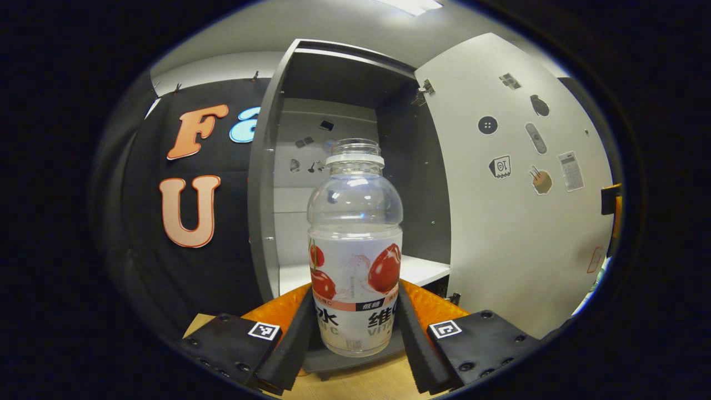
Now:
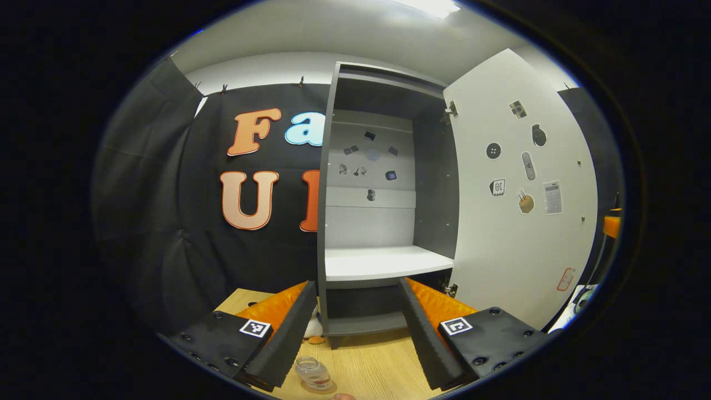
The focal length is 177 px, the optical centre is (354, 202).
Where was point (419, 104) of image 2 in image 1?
[385, 87]
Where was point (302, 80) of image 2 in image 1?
[256, 74]
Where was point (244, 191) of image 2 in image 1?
[183, 202]
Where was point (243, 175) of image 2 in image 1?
[182, 182]
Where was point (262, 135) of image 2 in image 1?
[205, 135]
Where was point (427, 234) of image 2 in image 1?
[408, 238]
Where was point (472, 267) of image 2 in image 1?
[479, 268]
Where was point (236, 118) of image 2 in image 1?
[181, 117]
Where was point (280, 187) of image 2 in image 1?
[223, 194]
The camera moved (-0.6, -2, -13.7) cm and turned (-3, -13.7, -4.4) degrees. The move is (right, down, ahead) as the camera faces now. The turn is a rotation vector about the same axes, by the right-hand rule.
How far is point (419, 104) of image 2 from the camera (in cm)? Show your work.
Match in image 1: (385, 87)
Lens distortion: too large to triangulate
Depth by eye: about 52.5 cm
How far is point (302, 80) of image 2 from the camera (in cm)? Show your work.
Match in image 1: (256, 74)
Lens distortion: too large to triangulate
Depth by eye: about 83.6 cm
